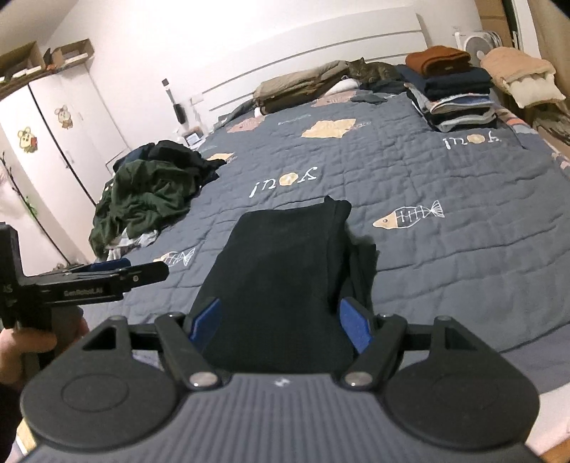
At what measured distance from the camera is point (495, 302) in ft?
0.84

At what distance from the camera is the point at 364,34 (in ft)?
4.41

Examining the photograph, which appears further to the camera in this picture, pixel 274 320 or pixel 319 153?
pixel 319 153

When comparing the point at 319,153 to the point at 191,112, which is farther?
the point at 191,112

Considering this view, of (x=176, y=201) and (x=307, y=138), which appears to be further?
(x=307, y=138)

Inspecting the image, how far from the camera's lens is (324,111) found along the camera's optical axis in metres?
1.19

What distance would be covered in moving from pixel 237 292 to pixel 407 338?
32.6 cm

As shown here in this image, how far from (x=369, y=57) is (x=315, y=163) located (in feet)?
4.39

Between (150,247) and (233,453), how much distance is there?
809 millimetres

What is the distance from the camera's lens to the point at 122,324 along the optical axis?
0.08m

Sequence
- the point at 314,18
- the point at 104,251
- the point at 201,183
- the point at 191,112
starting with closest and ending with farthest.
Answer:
the point at 104,251
the point at 201,183
the point at 314,18
the point at 191,112

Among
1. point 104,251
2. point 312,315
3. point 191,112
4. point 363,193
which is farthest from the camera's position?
point 191,112

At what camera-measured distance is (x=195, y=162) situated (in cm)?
98.2

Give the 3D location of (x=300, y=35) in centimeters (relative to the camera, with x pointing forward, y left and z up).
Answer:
(144.7, -13.6, 141.7)

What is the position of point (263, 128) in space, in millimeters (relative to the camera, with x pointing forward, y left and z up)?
(1303, 91, 575)

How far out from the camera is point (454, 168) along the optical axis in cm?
49.7

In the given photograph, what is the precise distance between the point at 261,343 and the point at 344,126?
88.8 cm

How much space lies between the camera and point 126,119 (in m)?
2.19

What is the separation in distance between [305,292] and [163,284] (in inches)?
15.37

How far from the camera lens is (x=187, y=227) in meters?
0.74

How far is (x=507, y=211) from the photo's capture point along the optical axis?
0.35 metres

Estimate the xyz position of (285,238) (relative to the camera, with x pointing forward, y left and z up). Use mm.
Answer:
(443, -7, 1)

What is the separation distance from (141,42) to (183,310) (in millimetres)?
2432
